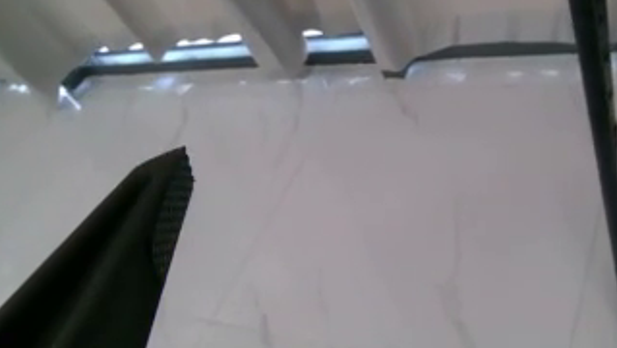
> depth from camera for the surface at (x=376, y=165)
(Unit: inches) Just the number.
62.4
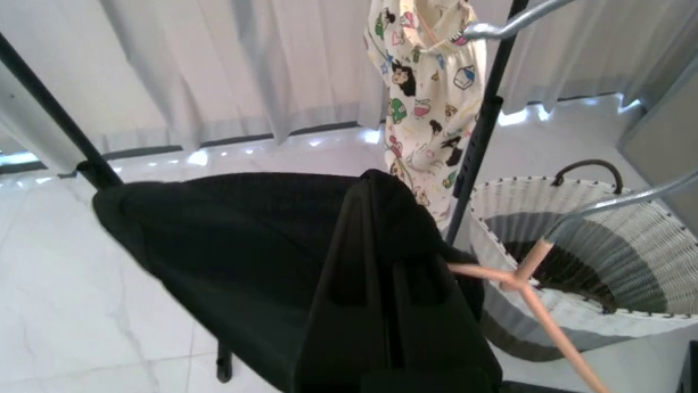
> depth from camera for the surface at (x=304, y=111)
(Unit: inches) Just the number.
63.7
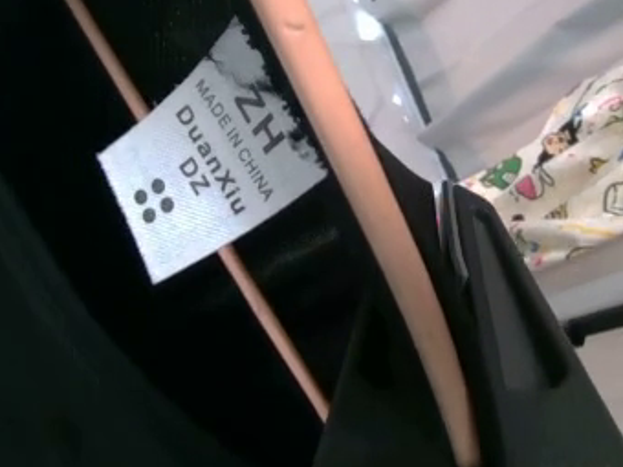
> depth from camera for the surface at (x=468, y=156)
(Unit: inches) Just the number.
62.7
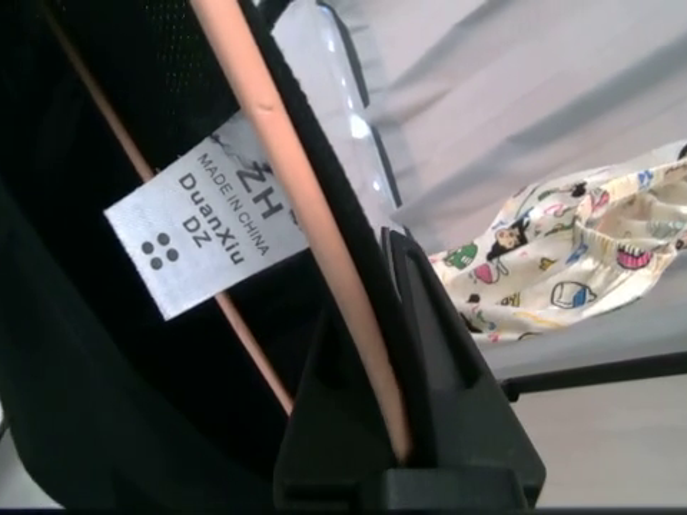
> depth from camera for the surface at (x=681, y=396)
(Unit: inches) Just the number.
43.5
